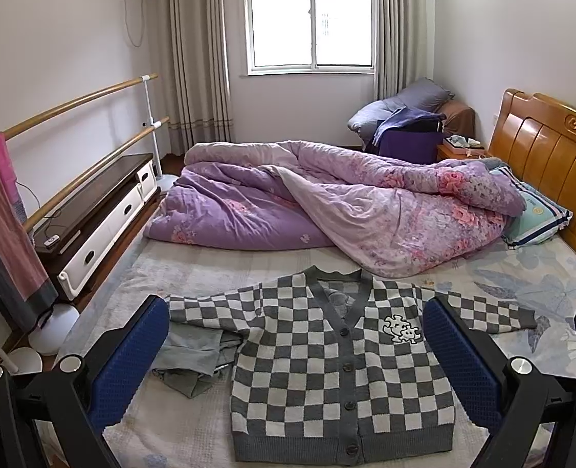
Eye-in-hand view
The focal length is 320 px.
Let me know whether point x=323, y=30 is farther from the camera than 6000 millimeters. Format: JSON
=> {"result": false}
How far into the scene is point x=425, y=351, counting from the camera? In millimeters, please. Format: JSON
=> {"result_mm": 745}
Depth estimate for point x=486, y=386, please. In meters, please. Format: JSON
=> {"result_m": 0.07}
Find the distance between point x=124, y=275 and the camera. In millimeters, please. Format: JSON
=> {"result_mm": 1050}
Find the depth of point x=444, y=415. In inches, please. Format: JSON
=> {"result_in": 23}
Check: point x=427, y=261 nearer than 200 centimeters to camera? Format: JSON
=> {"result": true}
